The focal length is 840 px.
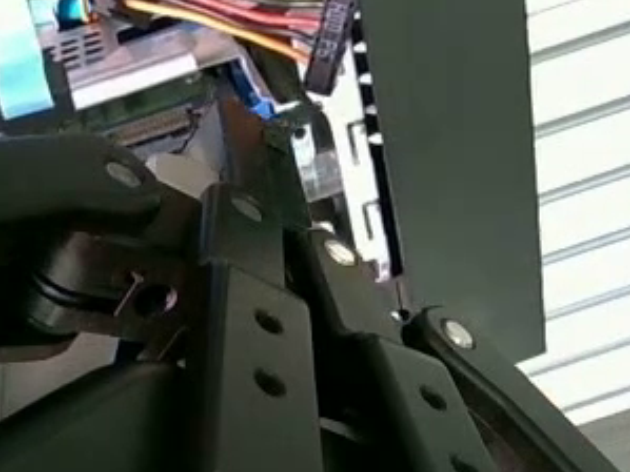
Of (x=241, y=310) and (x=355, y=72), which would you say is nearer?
(x=241, y=310)

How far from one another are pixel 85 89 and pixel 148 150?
2.1cm

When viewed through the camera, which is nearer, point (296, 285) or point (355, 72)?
point (296, 285)

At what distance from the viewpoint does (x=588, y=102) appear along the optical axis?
1.378 ft

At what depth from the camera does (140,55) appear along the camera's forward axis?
202 mm

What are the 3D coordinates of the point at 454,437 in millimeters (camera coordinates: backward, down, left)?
(-93, 21, -14)

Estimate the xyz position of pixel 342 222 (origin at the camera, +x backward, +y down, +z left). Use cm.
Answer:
(-21.3, -0.4, -0.6)

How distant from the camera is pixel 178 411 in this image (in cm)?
8.4

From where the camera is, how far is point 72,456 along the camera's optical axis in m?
0.072

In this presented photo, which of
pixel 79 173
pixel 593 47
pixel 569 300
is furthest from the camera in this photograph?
pixel 569 300

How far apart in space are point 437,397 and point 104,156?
0.052 metres

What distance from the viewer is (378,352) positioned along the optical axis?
0.341ft

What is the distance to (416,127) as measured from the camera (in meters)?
0.190

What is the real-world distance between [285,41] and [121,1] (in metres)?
0.037

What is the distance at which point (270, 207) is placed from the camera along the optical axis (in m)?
0.134

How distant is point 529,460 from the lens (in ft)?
0.368

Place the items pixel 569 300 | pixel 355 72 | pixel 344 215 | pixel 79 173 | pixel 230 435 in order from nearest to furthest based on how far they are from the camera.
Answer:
pixel 230 435 < pixel 79 173 < pixel 355 72 < pixel 344 215 < pixel 569 300

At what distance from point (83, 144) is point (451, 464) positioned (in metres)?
0.061

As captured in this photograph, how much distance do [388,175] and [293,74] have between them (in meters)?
0.032

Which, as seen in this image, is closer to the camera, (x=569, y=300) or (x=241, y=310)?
(x=241, y=310)

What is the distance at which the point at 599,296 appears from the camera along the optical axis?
495 millimetres

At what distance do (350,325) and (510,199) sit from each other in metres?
0.104

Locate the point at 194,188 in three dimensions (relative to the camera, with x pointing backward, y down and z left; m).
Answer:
(-0.131, -0.008, 0.019)
